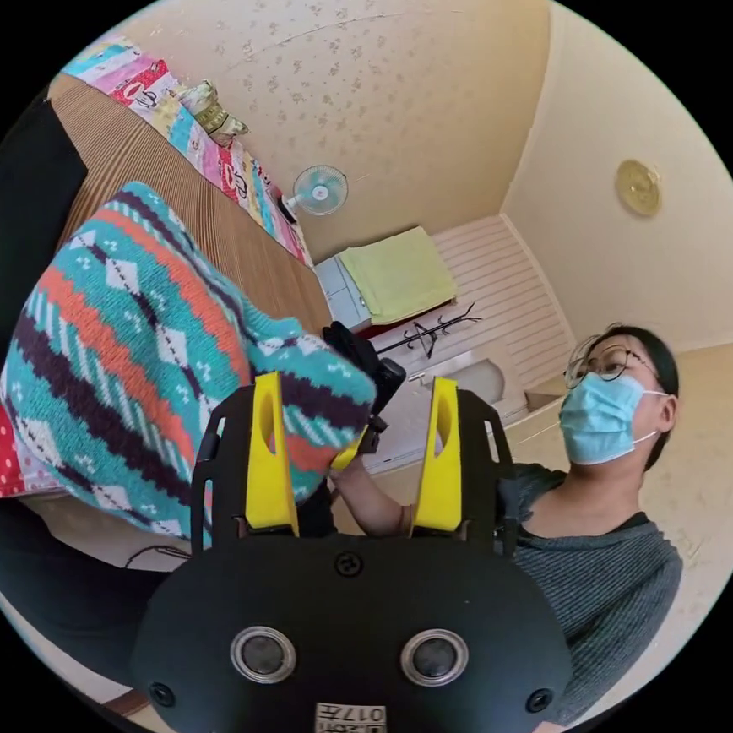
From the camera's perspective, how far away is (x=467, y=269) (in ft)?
10.906

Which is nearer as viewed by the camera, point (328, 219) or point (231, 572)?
point (231, 572)

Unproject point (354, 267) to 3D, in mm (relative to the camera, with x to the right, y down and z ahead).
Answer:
(-158, -1315, 3030)

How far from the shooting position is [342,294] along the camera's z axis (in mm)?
3031

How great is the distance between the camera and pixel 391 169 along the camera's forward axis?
2.006 metres

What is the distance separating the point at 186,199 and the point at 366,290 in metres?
2.545

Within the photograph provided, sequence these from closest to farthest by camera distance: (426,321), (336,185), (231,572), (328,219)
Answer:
(231,572), (336,185), (328,219), (426,321)

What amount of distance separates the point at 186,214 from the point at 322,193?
151.5cm

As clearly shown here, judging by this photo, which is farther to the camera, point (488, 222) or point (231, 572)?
point (488, 222)

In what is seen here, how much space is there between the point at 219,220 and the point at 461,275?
11.003 feet

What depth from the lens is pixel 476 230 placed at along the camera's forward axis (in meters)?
3.312

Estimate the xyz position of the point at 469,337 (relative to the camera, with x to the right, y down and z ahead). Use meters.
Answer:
(1.503, -0.436, 3.323)

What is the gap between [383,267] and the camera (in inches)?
119.89

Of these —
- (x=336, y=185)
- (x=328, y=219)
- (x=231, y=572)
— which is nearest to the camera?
(x=231, y=572)

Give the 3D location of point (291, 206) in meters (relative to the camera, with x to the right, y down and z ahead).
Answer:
(-0.660, -1.448, 1.826)

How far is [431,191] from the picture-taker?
2.464 metres

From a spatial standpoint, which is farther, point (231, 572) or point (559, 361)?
point (559, 361)

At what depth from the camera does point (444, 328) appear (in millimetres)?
3340

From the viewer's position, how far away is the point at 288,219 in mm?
1792

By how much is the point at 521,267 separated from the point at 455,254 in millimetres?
1133

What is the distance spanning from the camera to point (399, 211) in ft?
8.818

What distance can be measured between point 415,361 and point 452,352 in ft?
1.853

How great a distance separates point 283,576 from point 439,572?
0.037 m
